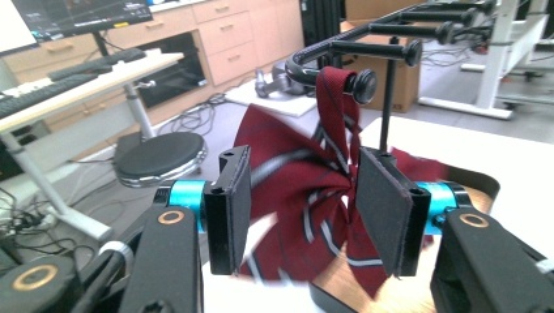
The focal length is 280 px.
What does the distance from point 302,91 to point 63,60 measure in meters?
1.660

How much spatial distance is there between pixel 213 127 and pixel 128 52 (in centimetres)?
80.2

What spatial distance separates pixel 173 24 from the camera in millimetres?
2234

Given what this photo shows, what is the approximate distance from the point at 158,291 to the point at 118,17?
1690 mm

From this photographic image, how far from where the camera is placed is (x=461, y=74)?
2.178 metres

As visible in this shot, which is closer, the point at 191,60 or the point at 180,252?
the point at 180,252

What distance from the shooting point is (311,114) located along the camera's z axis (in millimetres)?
2061

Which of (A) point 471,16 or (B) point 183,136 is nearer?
(A) point 471,16

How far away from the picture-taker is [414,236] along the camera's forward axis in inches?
2.91

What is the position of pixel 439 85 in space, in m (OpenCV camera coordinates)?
(1.207, -0.530, 2.095)

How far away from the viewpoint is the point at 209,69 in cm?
259.1

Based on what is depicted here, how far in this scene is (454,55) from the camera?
8.476ft

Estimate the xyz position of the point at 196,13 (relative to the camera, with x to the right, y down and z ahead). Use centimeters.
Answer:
(-67.2, -119.5, 235.4)

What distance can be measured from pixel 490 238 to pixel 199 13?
8.882ft

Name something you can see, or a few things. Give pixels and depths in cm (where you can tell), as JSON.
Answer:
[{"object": "bow tie", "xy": [307, 189]}, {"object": "rack", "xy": [375, 48], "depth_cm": 14.8}]

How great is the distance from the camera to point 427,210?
72mm

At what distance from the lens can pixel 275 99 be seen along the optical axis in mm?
2334

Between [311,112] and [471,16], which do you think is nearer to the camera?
[471,16]
